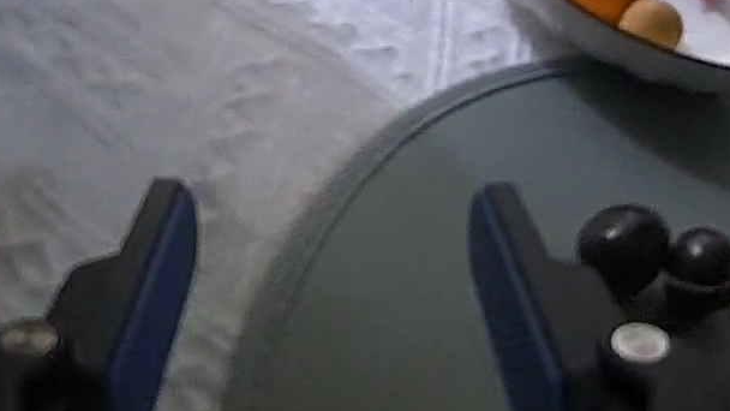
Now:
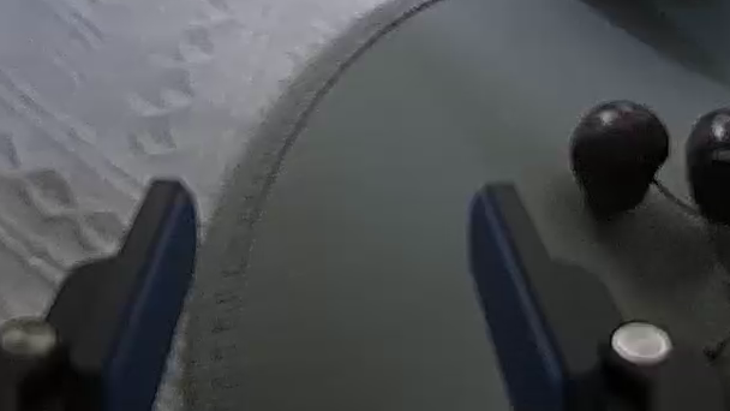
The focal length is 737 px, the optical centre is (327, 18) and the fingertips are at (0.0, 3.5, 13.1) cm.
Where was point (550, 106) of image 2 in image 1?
[559, 209]
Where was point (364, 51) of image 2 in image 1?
[384, 163]
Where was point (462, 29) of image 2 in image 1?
[478, 137]
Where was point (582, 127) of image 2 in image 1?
[589, 227]
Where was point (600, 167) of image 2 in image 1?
[607, 260]
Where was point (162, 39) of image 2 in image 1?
[187, 150]
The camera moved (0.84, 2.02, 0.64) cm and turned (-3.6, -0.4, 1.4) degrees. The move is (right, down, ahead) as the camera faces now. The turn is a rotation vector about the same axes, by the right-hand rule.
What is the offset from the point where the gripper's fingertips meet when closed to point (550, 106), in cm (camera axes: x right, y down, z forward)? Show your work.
Match in image 1: (559, 209)
Lens distortion: too large to triangulate
Depth by eye ≈ 20.9 cm
Right of the camera ≈ 6.6 cm
Down from the camera ≈ 2.6 cm
Offset = (right, down, depth) − fingertips = (6.6, 2.6, 20.9) − (0.0, 3.5, 13.1) = (6.6, -0.9, 7.8) cm
Between the fingers? no
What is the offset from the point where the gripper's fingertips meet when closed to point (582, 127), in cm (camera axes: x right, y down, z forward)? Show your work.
Match in image 1: (589, 227)
Lens distortion: too large to triangulate
Depth by eye ≈ 18.4 cm
Right of the camera ≈ 6.7 cm
Down from the camera ≈ 2.9 cm
Offset = (right, down, depth) − fingertips = (6.7, 2.9, 18.4) − (0.0, 3.5, 13.1) = (6.7, -0.6, 5.3) cm
Between the fingers? no
